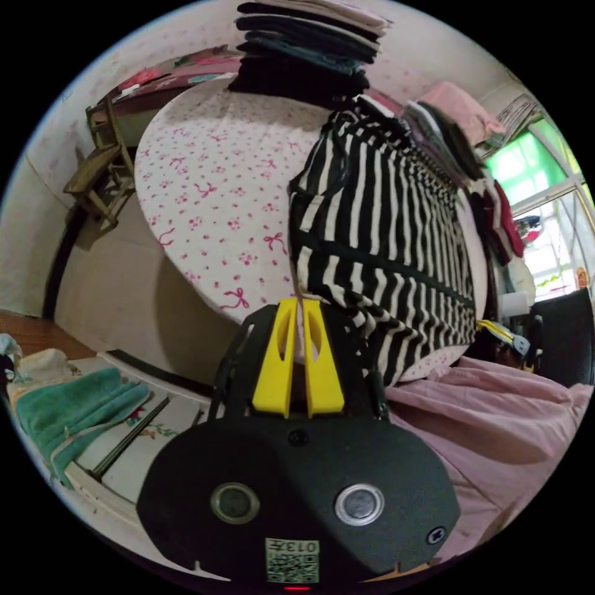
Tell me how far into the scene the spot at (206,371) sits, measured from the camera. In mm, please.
Estimated at 868 millimetres.
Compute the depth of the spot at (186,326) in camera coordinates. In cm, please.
87.6 centimetres, roughly.
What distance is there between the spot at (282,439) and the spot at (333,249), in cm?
roughly 23.2 centimetres
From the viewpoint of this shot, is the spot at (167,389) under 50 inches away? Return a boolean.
true
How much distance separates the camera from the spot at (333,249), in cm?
It's about 23.8 centimetres away.
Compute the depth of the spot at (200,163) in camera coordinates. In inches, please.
It's roughly 7.8 inches from the lens.
